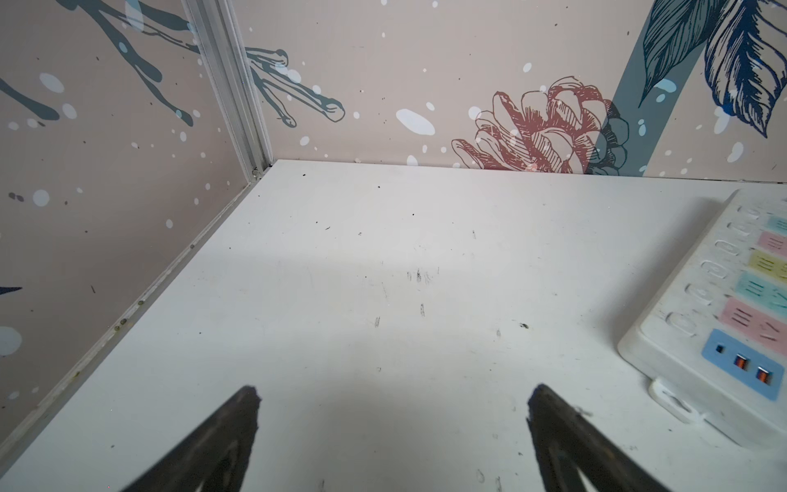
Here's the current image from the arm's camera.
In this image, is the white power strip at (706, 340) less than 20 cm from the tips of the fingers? No
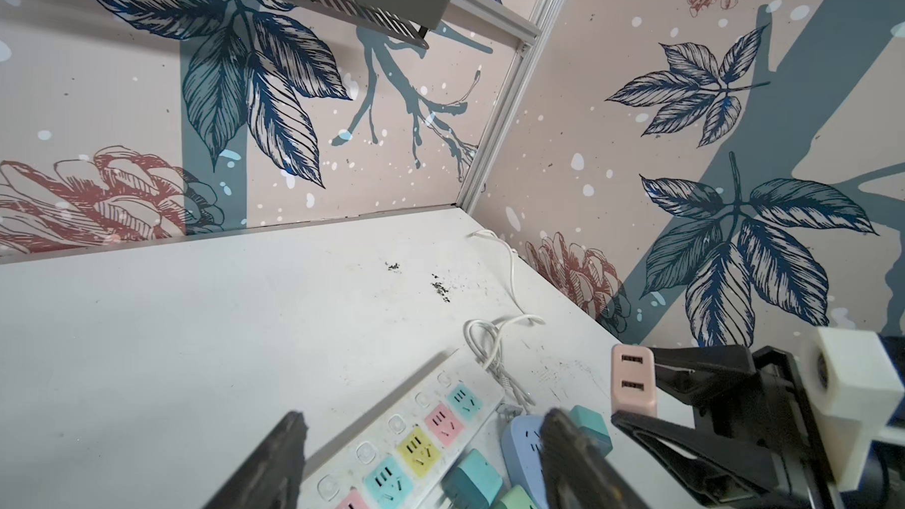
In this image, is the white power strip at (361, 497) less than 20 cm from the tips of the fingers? No
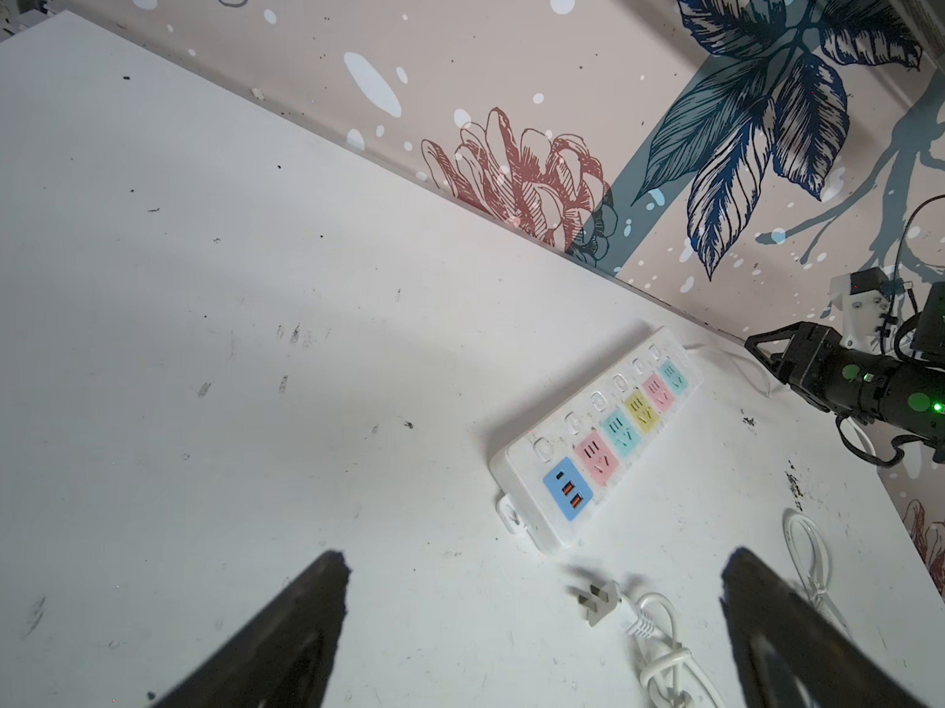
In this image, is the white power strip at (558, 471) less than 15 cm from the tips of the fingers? No
